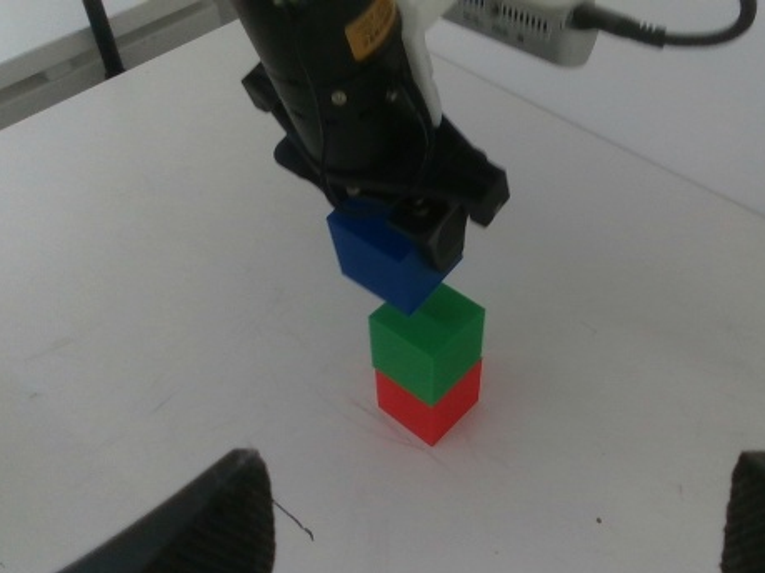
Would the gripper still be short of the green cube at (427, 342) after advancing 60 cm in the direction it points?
nope
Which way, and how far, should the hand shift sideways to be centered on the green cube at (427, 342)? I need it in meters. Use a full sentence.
In the left-right direction, the green cube at (427, 342) is displaced from the claw by 0.027 m to the left.
